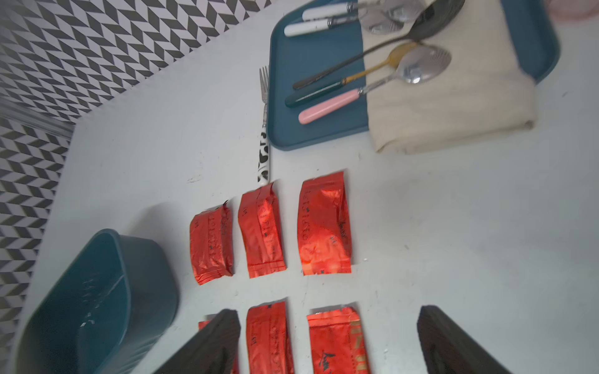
Q1. on the wrist cam picture how far up or down is the beige cloth at 454,106 from where the fingers aim
Measure in cm. Positive means up.
A1. +6.8

Q2. In this wrist-cam shot, is the beige cloth at 454,106 on the left or the right side of the fingers?
A2. right

Q3. How far must I push the gripper forward so the fingertips line up with the beige cloth at 454,106 in cm?
A3. 15.1

